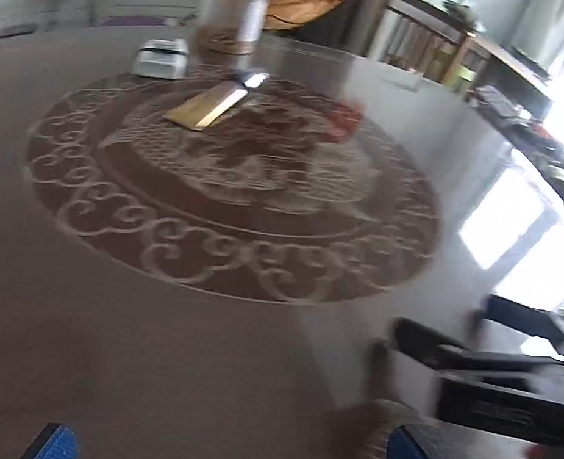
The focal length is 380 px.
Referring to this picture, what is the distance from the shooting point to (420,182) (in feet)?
1.150

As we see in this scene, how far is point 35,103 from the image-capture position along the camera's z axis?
26.5 centimetres

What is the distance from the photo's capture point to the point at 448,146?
473mm

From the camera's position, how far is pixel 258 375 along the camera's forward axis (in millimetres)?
156

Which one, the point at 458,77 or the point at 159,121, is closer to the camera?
the point at 159,121

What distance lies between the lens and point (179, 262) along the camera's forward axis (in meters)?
0.187

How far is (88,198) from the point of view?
0.200m

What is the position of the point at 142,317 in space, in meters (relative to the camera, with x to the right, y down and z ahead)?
(-0.063, 0.038, 0.157)

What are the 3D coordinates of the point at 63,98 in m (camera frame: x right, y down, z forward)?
(-0.184, -0.128, 0.278)

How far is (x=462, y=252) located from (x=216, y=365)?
23.2 centimetres

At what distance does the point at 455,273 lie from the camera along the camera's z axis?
26.5 centimetres

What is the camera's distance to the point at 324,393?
6.31 inches

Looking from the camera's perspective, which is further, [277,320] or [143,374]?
[277,320]

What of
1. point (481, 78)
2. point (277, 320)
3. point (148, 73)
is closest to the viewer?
point (277, 320)

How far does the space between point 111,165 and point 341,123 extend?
24.2 cm

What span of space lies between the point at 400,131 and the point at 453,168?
0.253 ft

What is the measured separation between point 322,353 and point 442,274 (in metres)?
0.131

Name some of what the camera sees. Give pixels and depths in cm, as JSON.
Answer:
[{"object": "jar", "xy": [235, 11], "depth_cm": 41.1}, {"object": "dark round table", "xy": [177, 362], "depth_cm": 14.8}]
